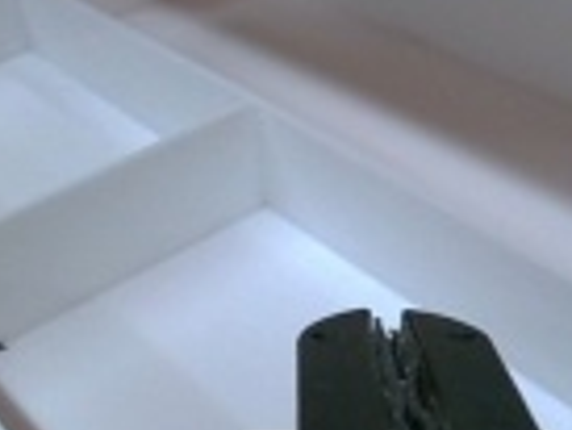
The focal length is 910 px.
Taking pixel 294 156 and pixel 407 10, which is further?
pixel 407 10

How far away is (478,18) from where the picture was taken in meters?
0.224

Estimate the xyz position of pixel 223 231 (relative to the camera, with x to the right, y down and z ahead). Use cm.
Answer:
(-1.2, 0.4, 18.0)

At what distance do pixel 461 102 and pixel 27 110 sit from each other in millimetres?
105

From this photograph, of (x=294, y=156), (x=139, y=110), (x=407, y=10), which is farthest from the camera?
(x=407, y=10)

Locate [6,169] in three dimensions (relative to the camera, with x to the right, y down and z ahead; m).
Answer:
(-0.063, -0.010, 0.208)

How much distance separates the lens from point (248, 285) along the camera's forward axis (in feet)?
0.550

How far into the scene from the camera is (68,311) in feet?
0.535

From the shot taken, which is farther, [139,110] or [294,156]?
[139,110]

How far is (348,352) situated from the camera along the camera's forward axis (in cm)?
9.1

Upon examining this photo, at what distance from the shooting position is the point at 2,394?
0.484 feet

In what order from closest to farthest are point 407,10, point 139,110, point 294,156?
1. point 294,156
2. point 139,110
3. point 407,10

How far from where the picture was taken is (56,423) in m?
0.142

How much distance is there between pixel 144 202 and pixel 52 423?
0.044 metres

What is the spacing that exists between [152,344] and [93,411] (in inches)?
0.67

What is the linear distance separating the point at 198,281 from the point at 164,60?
56mm

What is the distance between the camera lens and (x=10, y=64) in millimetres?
248

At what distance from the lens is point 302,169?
6.86 inches

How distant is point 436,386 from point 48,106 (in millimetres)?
170

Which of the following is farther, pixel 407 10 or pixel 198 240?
pixel 407 10

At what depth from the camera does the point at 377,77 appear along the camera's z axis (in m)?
0.229

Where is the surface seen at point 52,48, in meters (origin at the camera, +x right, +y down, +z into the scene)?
(-0.060, -0.042, 0.244)

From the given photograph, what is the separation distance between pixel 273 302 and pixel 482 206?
0.049 m
